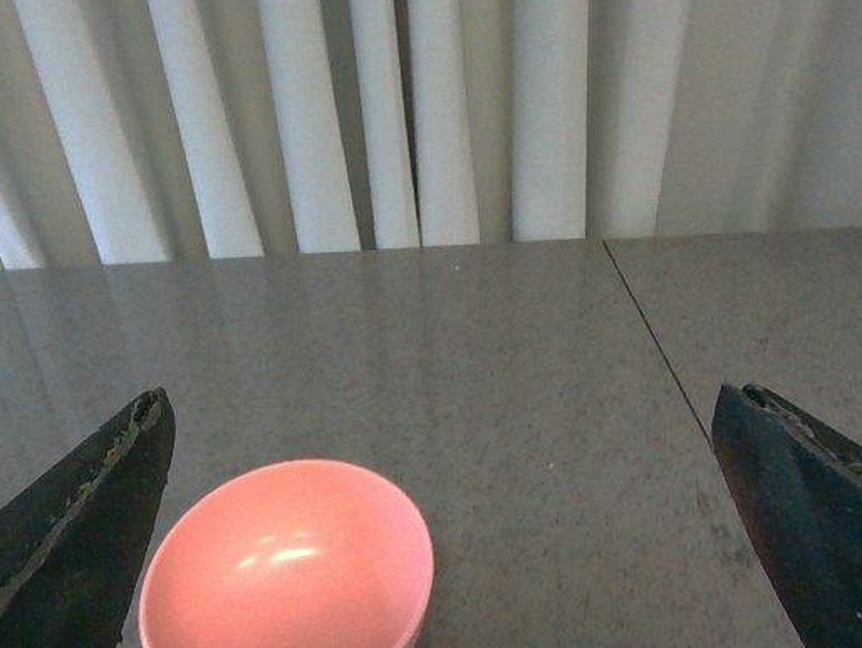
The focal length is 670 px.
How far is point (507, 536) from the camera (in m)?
0.377
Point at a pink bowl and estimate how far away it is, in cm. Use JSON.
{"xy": [306, 554], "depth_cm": 36.8}
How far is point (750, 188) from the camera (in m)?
0.694
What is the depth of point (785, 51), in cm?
62.6
